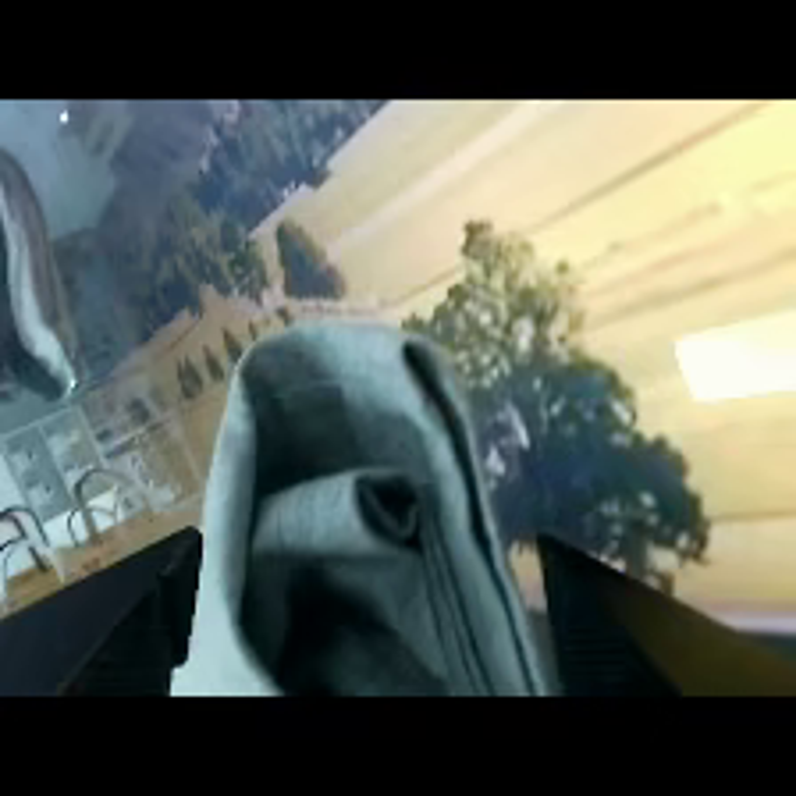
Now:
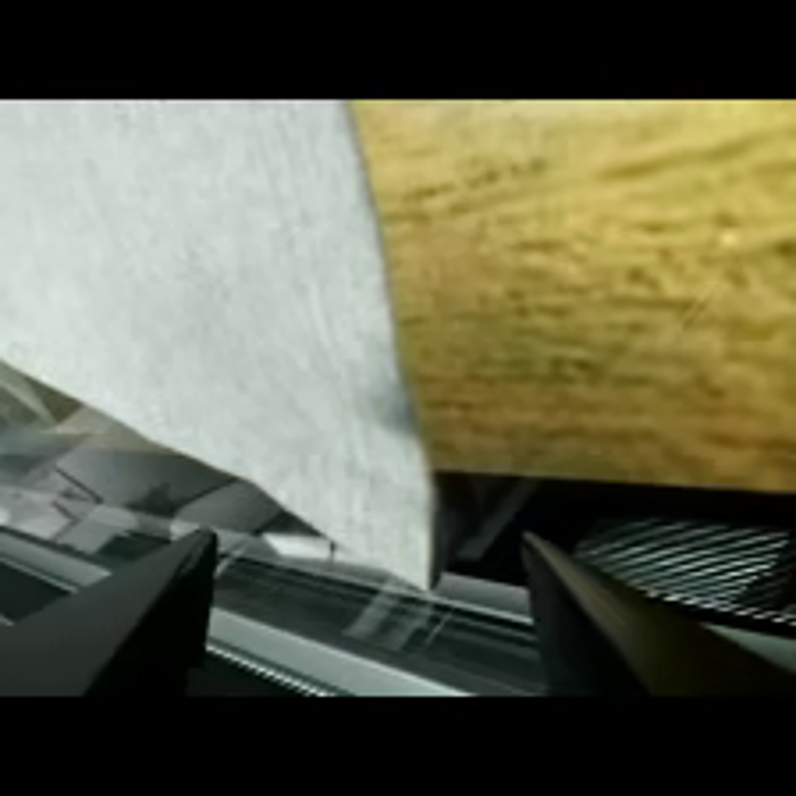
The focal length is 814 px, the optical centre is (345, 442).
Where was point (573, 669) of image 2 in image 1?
on the gripper
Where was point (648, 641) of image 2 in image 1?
on the gripper
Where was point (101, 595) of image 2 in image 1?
on the gripper
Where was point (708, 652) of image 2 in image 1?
on the gripper
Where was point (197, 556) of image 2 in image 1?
on the gripper
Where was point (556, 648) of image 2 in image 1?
on the gripper
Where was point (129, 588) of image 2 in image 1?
on the gripper
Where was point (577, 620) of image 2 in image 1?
on the gripper
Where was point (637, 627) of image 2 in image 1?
on the gripper
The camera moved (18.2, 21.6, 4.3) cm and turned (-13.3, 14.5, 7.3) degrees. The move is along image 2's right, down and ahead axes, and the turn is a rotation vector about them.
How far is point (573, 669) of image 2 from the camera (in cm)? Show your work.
Same point in image 1: it moves with the camera, so can't triangulate
Depth by eye ≈ 13.6 cm
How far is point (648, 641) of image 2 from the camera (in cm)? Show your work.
Same point in image 1: it moves with the camera, so can't triangulate
Depth by eye ≈ 11.4 cm
